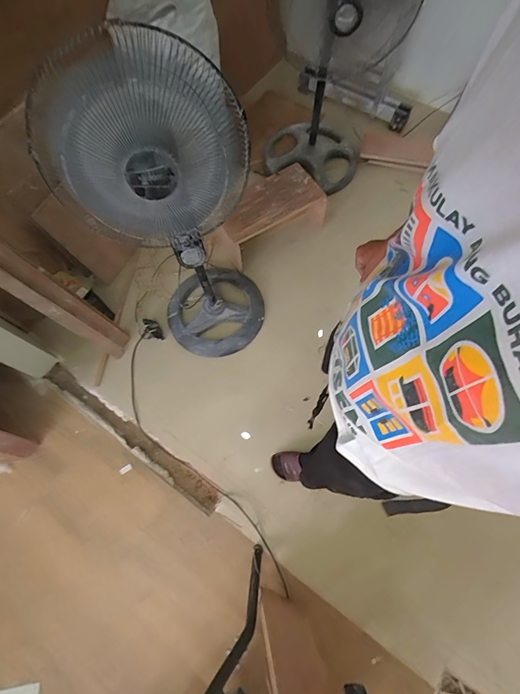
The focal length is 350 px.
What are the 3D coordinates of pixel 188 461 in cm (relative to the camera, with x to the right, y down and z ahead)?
(-28.0, 44.5, 136.5)

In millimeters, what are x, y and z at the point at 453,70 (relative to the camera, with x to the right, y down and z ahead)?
(914, -1303, 1657)

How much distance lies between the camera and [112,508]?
126.7 cm

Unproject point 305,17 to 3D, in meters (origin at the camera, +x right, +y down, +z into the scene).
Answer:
(0.150, -1.088, 1.161)

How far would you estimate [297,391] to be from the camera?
4.664 feet

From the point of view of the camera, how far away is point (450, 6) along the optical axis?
1556 millimetres

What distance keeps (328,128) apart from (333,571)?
1.898 meters

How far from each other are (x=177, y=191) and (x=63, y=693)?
1.492m

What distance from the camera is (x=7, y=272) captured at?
916 millimetres

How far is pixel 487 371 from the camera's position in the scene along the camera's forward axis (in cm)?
22.0

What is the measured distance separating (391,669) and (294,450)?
0.704 m

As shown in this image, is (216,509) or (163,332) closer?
(216,509)

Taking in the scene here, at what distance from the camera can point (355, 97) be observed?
5.643 feet

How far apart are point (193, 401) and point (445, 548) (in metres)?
1.060

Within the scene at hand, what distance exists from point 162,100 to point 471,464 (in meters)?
0.703

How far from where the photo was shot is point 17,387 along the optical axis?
1.509m

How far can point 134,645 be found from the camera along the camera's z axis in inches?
43.75

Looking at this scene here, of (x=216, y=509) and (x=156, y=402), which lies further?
(x=156, y=402)

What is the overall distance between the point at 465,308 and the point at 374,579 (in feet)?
4.171

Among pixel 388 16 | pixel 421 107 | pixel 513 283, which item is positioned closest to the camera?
pixel 513 283

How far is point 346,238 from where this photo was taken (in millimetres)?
1655

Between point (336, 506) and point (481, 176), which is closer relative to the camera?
point (481, 176)

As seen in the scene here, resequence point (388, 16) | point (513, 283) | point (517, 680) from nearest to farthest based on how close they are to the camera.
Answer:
1. point (513, 283)
2. point (517, 680)
3. point (388, 16)
